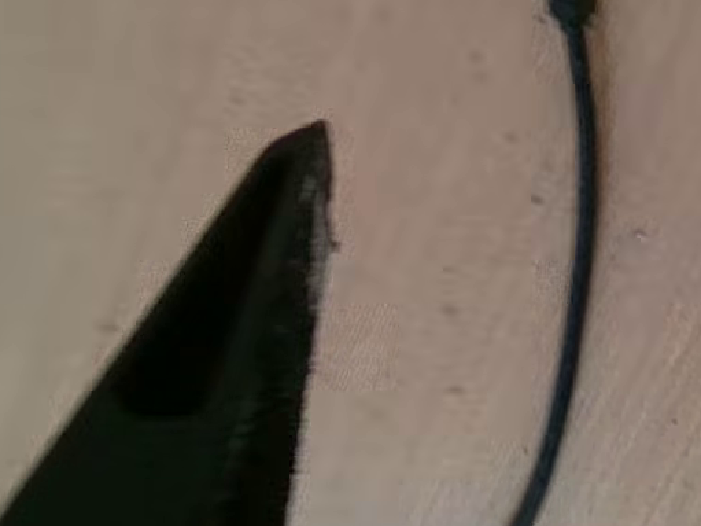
Which of these two is further from the camera: the spot at (121, 419), the spot at (373, 242)?
=> spot at (373, 242)
Which of these two is further from the camera: the spot at (375, 459), the spot at (648, 172)?
=> spot at (375, 459)
Compute the depth of the spot at (117, 157) in camera coordinates. (Unit: centimetres) Number only.
=> 26.7
Distance of the spot at (159, 103) from the lens, in centimetres? Number only.
=> 25.9
So how far is the spot at (648, 172) from the spot at (373, 242), in centimetres? Number only.
=> 7.6
Any idea how far the spot at (121, 419) is from the spot at (159, 103), in centimetres? Number only.
=> 19.2
Quick sanity check: the spot at (306, 13) more than 50 cm out from the camera?
=> No
